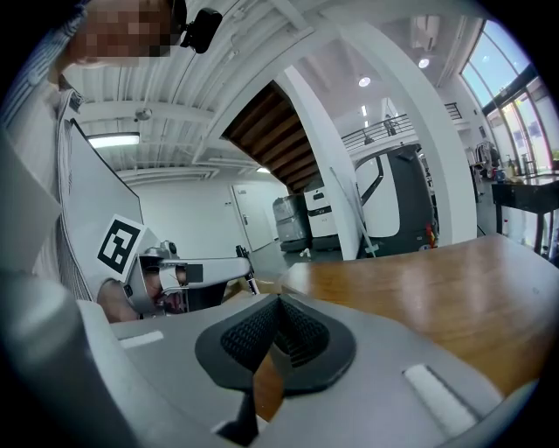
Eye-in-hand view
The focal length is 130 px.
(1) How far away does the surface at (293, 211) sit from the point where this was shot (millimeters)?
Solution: 2232 mm.
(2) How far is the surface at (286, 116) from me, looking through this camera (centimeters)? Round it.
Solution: 170 cm.
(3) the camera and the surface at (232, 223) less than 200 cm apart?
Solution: Nope.
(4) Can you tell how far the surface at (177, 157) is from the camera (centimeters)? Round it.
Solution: 207 cm.
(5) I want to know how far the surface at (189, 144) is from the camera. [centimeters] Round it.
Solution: 189 cm.
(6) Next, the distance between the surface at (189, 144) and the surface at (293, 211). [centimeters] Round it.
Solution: 225 cm.
